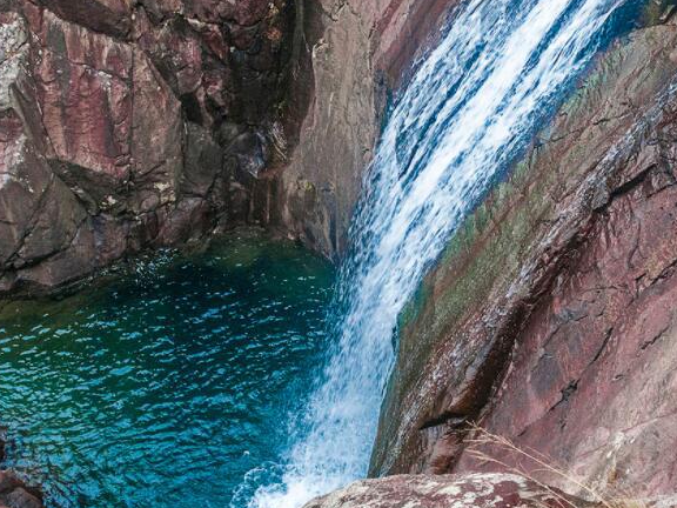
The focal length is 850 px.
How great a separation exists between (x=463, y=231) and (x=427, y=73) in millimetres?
2428

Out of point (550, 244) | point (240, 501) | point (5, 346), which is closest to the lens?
point (550, 244)

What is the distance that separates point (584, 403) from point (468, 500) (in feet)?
5.97

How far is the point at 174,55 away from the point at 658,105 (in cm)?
798

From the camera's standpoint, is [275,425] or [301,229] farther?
[301,229]

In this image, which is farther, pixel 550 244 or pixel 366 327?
pixel 366 327

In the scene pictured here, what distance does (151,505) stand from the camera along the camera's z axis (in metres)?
9.22

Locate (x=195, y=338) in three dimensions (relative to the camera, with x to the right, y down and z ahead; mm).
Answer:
(-1860, 1097, 11377)

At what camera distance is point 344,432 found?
9.33 meters

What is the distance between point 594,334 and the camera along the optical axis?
5743mm

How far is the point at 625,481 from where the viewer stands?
4.56 meters

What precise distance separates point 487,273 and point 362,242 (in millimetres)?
3347

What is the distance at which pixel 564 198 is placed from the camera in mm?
6606

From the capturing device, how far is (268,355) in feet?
35.7

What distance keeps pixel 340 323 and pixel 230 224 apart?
3.57 metres

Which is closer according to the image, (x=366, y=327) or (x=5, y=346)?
(x=366, y=327)

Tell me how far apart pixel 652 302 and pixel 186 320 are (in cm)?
756

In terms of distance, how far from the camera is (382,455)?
764 centimetres

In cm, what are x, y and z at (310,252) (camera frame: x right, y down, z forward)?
(-39, -3, 1248)

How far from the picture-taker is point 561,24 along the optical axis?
7761 millimetres

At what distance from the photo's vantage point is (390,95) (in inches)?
408

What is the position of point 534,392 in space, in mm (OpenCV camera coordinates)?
(1412, 995, 6039)

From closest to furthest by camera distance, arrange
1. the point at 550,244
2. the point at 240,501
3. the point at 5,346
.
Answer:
the point at 550,244 → the point at 240,501 → the point at 5,346
